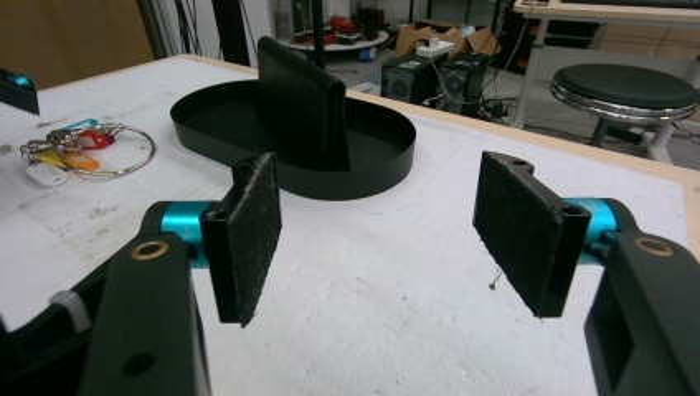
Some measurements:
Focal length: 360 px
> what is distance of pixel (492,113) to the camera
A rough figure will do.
195 centimeters
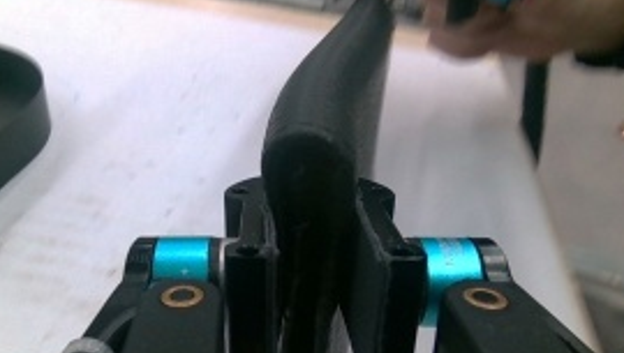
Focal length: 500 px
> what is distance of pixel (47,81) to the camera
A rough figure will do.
34 centimeters
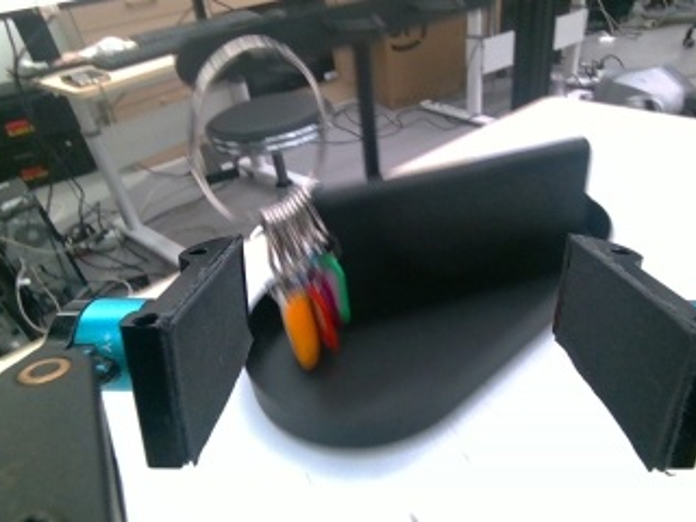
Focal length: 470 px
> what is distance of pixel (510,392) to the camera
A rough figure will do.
27 centimeters
